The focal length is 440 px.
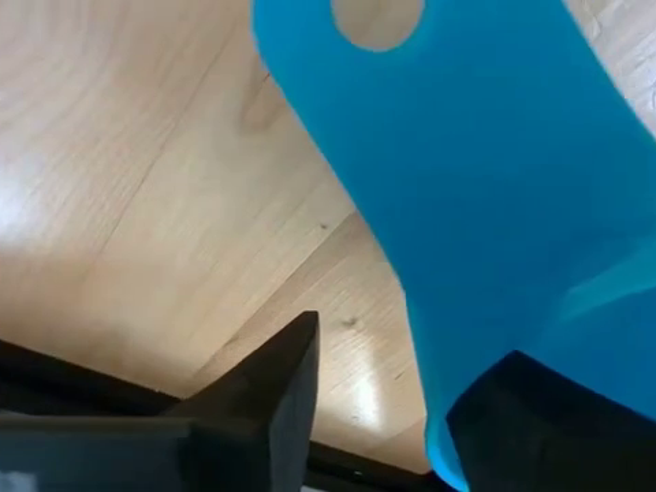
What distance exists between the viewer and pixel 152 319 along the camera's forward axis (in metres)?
0.142

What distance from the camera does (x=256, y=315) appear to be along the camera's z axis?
0.478 ft

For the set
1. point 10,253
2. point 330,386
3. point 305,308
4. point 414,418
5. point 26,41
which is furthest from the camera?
point 414,418

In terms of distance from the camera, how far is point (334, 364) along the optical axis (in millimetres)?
169

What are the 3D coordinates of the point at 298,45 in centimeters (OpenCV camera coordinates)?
(-0.6, -4.2, 9.2)

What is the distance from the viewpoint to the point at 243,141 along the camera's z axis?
0.345 ft

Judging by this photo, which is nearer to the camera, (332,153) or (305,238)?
(332,153)

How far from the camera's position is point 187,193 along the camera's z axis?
113 mm

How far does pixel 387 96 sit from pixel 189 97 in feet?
0.141

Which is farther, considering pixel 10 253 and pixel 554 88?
pixel 10 253

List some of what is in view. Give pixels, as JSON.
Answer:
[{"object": "light blue plastic measuring cup", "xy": [535, 205]}]

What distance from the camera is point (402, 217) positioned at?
10.4 centimetres

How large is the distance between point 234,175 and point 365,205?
3.3cm

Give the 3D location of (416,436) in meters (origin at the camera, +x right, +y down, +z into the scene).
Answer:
(0.043, 0.093, 0.214)

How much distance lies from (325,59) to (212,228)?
5.5cm

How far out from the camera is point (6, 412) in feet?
0.446

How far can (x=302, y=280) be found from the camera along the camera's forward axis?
0.138 meters

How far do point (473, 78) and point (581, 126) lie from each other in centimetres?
2.8
